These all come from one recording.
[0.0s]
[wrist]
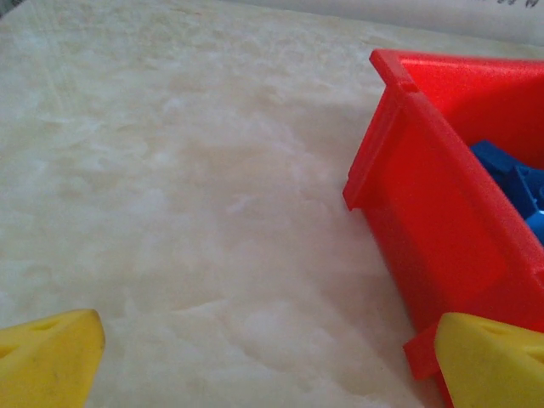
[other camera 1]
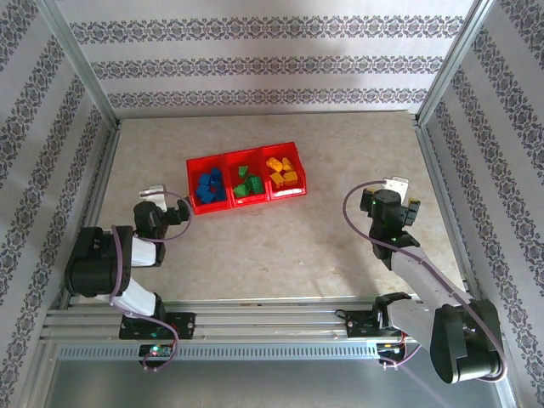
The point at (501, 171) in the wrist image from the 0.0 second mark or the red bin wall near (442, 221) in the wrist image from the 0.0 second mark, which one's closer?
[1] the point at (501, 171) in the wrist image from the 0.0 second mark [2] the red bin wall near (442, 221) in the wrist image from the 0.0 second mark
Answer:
[2]
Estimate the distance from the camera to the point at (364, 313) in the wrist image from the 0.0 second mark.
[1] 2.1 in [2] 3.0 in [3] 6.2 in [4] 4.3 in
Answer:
[3]
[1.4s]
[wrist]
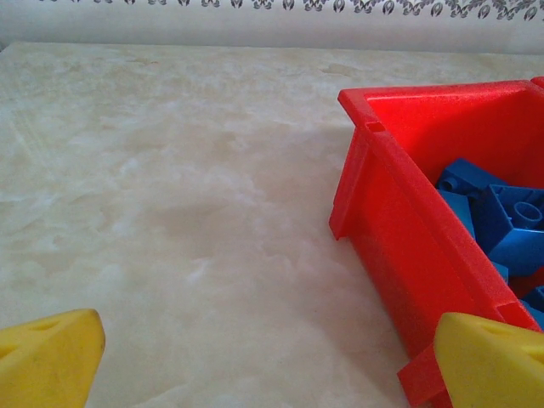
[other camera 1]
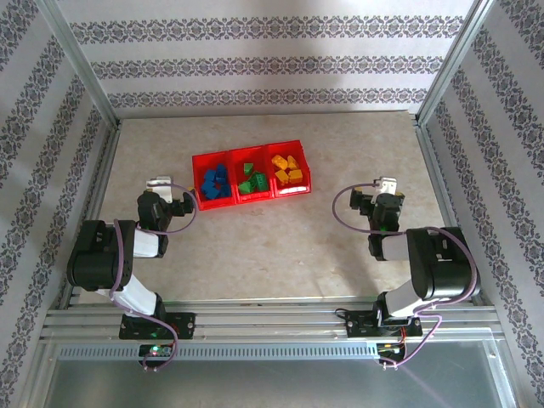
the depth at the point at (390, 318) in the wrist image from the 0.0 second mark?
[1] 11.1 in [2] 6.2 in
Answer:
[2]
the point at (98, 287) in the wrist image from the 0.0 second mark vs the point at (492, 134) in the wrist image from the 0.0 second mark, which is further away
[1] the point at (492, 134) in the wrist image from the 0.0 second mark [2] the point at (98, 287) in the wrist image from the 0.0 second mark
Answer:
[1]
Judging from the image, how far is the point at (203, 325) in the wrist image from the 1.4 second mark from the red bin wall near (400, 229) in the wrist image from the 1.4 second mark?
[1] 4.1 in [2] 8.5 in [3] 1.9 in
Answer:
[1]
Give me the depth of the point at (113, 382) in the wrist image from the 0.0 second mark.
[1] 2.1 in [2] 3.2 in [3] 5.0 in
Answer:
[3]
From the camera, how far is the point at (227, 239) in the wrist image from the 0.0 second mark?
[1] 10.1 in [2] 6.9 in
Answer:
[2]
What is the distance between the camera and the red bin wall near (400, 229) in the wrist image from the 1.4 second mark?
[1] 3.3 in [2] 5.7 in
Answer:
[2]
